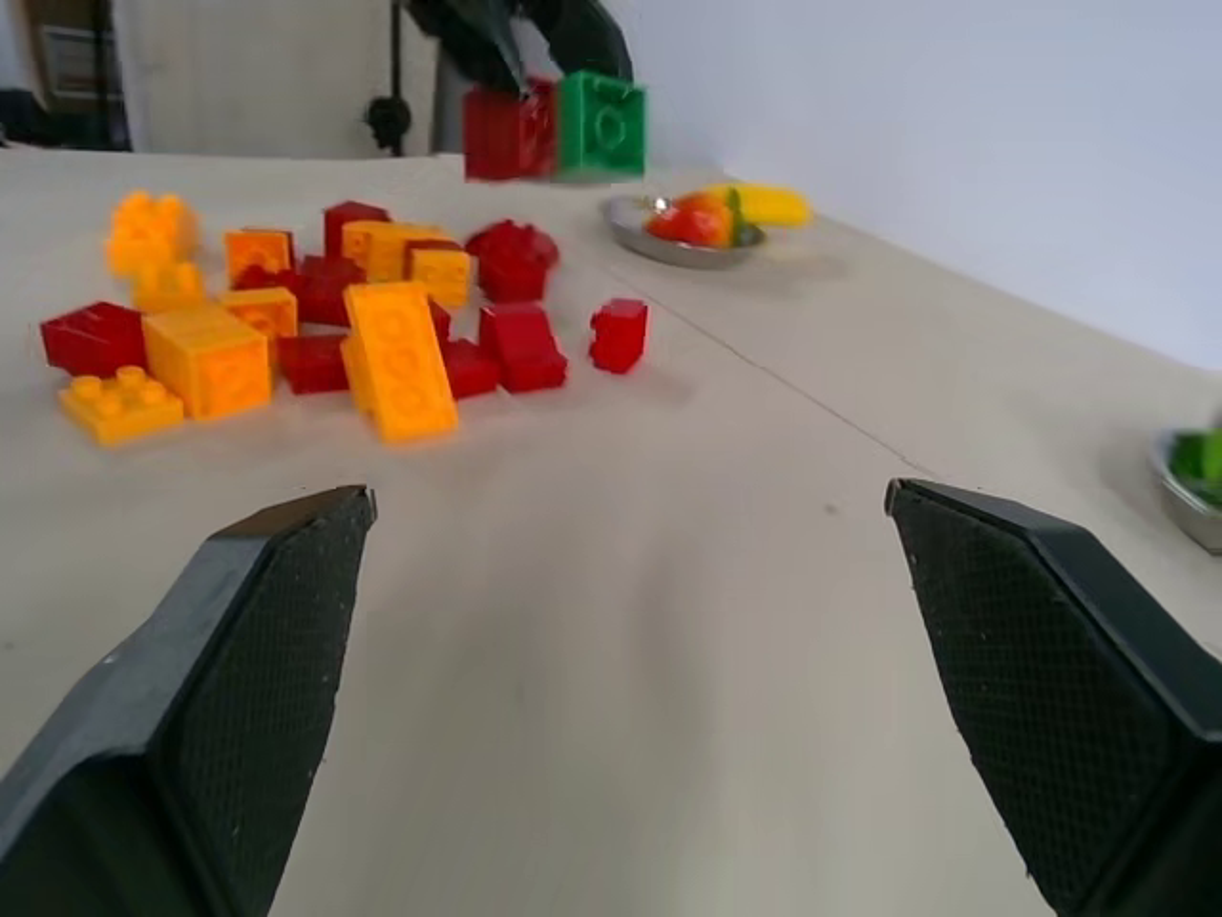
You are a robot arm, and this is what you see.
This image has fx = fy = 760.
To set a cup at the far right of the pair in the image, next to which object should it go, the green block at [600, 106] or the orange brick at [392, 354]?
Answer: the green block
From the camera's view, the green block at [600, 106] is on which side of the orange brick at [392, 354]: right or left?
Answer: right
